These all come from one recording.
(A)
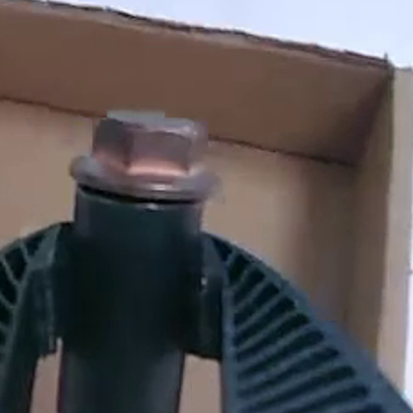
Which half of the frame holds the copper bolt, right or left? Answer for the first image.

Left

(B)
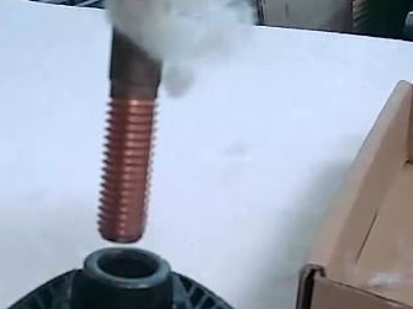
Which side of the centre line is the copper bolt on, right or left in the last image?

Left

